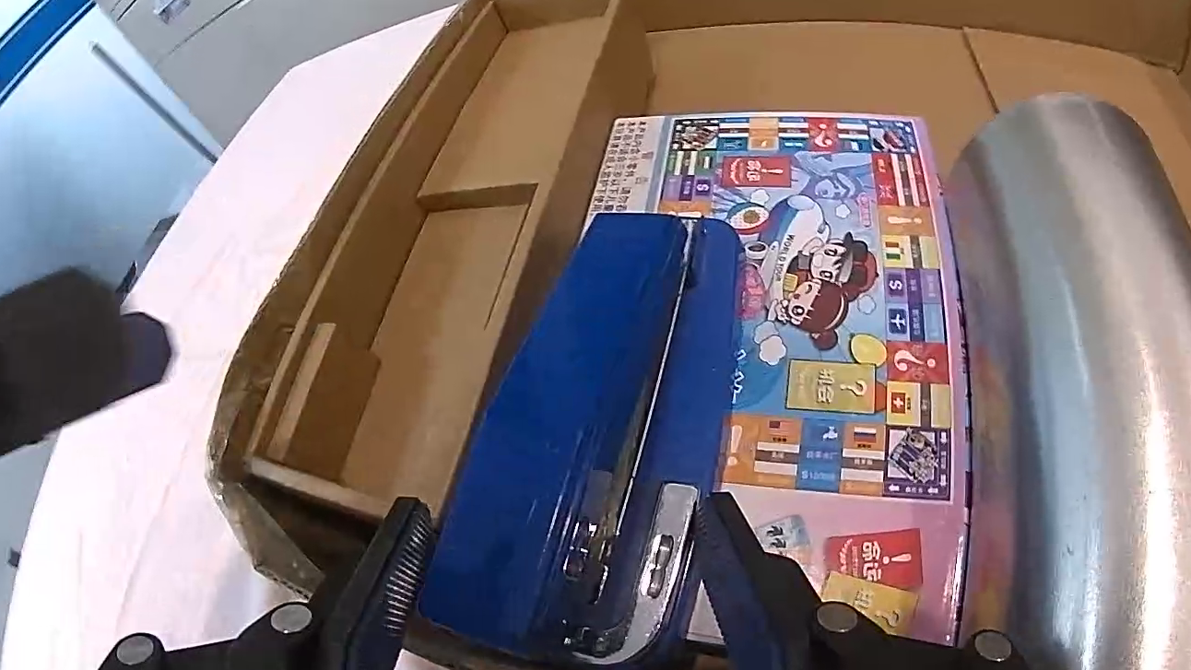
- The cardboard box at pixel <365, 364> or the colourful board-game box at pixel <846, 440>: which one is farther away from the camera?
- the cardboard box
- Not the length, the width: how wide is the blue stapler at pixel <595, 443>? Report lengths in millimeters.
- around 55 millimeters
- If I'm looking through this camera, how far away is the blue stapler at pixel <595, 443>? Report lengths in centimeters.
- around 11.9 centimeters
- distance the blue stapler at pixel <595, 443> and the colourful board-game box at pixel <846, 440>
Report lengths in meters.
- around 0.064 meters
